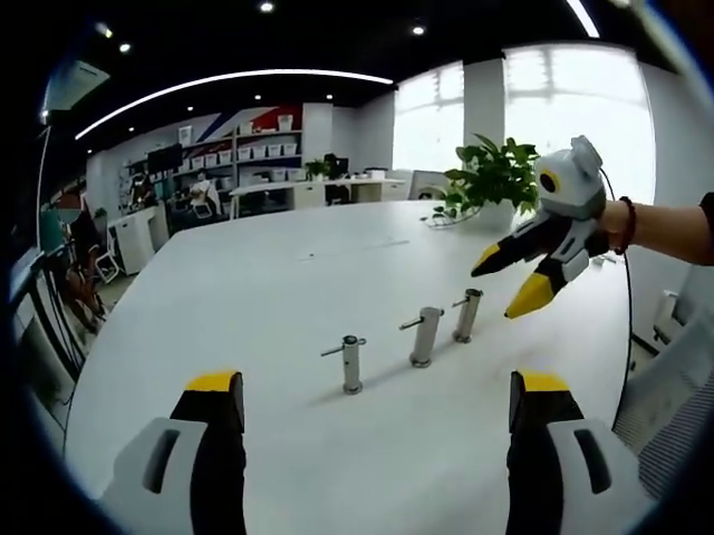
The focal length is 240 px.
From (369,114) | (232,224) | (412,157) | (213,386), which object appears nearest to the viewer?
(213,386)

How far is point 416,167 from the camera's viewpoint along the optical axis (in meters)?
3.622

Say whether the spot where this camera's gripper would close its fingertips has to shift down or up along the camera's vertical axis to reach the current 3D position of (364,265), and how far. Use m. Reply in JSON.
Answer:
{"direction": "up", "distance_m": 0.070}

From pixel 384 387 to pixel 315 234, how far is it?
52.7 cm

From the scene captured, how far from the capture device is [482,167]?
71.4 centimetres

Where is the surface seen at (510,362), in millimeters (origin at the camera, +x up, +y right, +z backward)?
(-106, 161, -225)

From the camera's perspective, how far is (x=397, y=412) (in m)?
0.180

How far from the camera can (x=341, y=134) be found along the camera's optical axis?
4937 millimetres

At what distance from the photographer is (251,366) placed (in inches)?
8.55

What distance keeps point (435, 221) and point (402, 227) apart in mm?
189

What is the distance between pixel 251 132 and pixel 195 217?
7.353 ft

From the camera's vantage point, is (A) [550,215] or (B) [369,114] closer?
(A) [550,215]

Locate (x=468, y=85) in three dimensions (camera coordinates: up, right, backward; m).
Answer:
(2.408, 1.249, -2.152)

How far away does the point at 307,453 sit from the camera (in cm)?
13.9

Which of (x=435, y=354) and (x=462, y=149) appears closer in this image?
(x=435, y=354)

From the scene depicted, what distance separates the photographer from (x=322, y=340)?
0.873 ft

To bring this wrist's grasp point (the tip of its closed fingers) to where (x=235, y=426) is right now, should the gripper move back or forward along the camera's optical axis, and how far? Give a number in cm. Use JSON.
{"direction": "back", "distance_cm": 5.0}

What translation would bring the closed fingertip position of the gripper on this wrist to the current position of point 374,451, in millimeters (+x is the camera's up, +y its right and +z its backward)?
(-81, -1, -29)

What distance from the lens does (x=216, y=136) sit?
368.1 cm

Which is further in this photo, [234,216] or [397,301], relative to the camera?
[234,216]

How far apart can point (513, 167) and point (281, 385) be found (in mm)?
866

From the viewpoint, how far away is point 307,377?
8.39 inches

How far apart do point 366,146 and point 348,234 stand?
16.587 feet

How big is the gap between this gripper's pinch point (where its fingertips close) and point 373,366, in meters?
0.123

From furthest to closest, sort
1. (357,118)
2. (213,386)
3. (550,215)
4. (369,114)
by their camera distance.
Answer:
(357,118) → (369,114) → (550,215) → (213,386)

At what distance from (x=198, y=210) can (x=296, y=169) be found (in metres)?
2.239

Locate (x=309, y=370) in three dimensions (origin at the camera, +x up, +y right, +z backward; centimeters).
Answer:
(-10.2, -6.3, -22.2)
